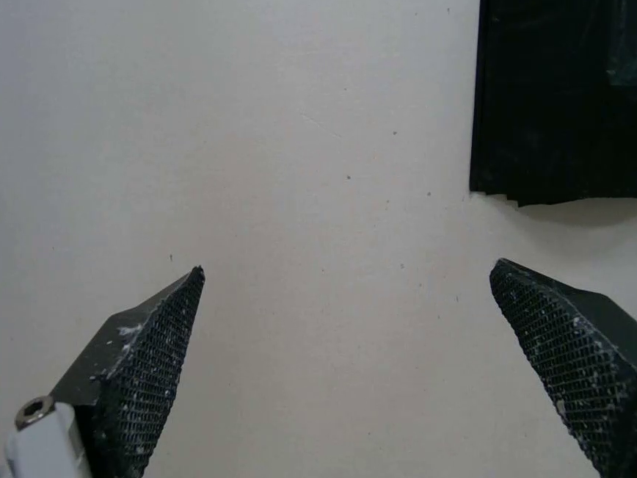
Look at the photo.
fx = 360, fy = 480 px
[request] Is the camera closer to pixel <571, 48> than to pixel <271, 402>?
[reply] yep
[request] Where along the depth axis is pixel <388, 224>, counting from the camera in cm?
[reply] 48.5
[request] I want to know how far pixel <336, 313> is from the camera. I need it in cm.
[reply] 50.8
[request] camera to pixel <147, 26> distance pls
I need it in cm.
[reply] 47.5
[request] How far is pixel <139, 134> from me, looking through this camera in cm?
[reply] 49.6
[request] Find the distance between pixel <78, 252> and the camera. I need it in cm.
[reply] 53.0
